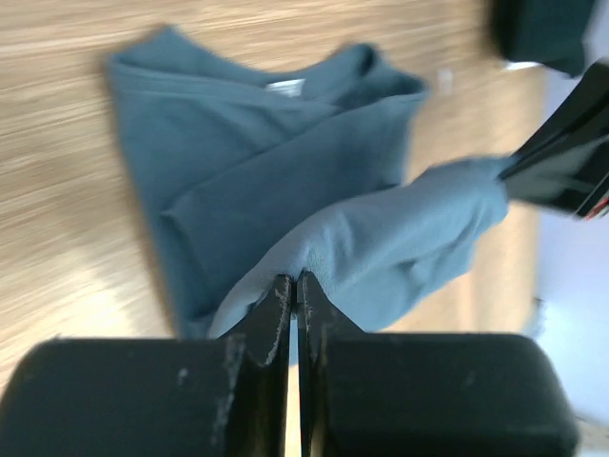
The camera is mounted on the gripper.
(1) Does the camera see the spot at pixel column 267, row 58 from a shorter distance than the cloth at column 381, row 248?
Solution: nope
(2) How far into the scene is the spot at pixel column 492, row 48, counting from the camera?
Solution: 0.441 meters
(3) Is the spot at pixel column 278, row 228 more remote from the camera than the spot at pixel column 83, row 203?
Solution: yep
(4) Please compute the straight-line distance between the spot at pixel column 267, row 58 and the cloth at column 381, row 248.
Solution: 0.151 meters
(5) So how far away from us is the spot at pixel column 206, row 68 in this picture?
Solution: 0.220 meters
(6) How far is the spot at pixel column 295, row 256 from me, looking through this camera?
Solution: 0.149 meters
